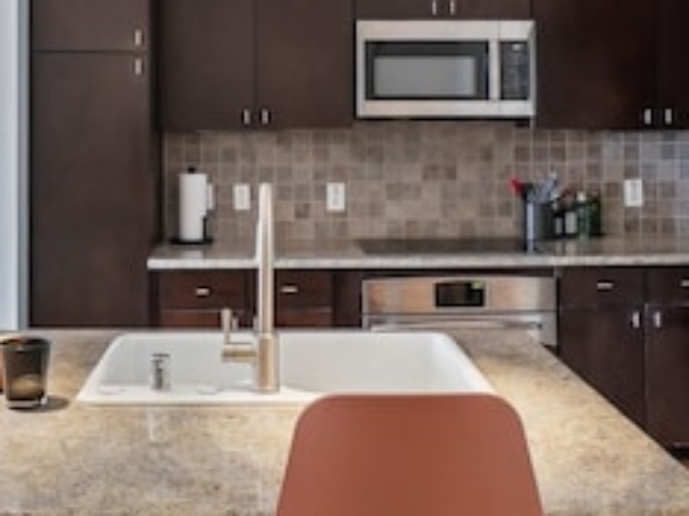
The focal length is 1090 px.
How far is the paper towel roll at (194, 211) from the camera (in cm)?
436.7
